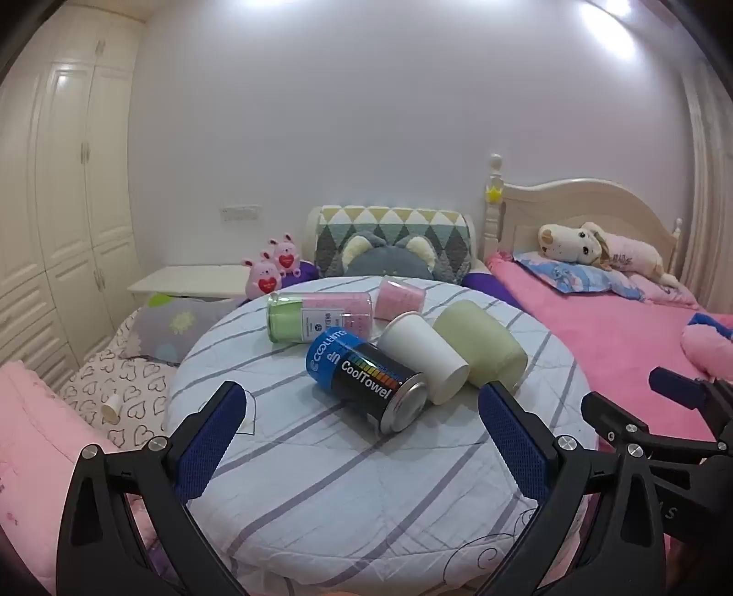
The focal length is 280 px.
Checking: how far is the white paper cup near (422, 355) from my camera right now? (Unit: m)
0.27
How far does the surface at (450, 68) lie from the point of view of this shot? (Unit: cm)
96
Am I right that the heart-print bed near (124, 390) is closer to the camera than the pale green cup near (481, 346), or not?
no
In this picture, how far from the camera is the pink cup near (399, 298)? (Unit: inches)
16
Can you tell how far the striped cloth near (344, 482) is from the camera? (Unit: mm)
189
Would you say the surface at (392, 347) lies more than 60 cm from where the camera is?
no
